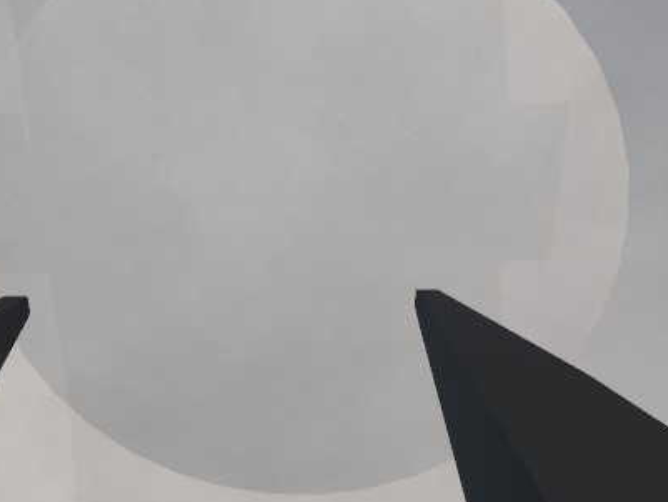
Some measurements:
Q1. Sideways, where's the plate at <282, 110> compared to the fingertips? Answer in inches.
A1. Maybe 0.5 inches to the right.

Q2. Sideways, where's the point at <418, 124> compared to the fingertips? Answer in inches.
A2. Maybe 1.7 inches to the right.

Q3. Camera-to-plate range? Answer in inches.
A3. That's 5.4 inches.

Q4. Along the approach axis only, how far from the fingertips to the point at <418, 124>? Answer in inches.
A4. Looks like 0.5 inches.

